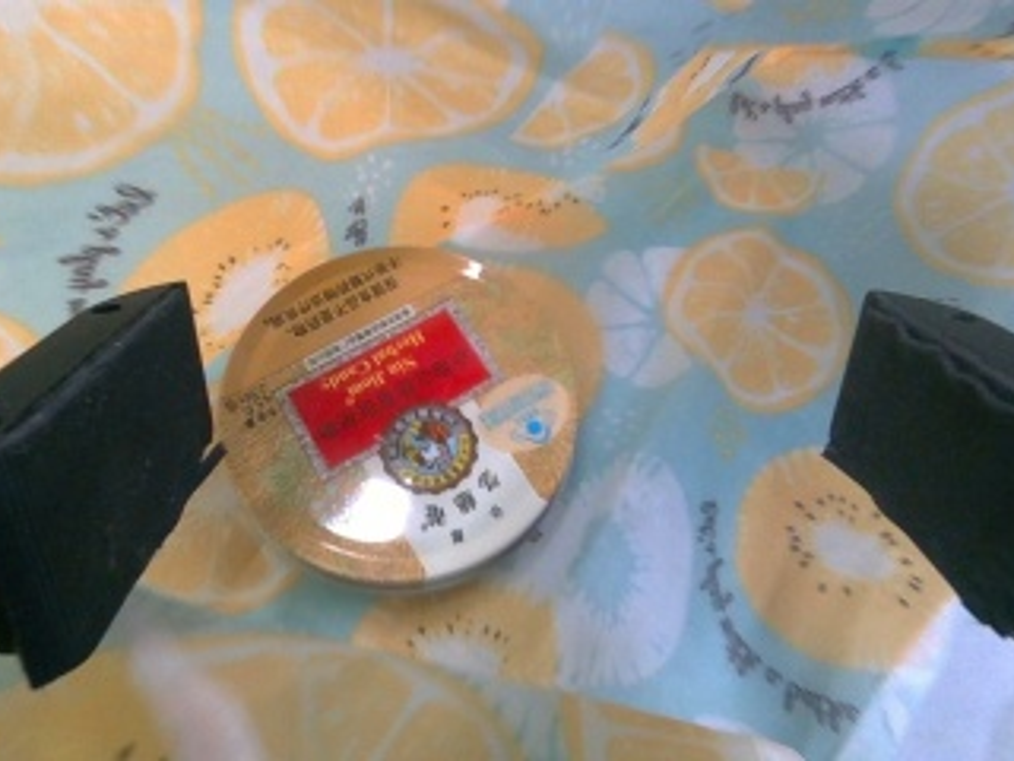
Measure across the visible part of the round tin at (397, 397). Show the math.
Real size ≈ 6.9 cm
Edge pixels: (397, 248), (397, 585)
Size in pixels = 585 − 248 = 337 px
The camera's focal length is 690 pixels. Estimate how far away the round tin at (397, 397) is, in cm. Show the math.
Distance = focal length × real size ÷ size in pixels = 690 × 6.9 ÷ 337 = 14.1 cm
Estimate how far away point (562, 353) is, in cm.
14.0
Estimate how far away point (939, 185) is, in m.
0.166
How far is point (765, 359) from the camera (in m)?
0.160
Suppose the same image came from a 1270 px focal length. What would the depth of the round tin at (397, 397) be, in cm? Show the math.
Distance = focal length × real size ÷ size in pixels = 1270 × 6.9 ÷ 337 = 26.0 cm
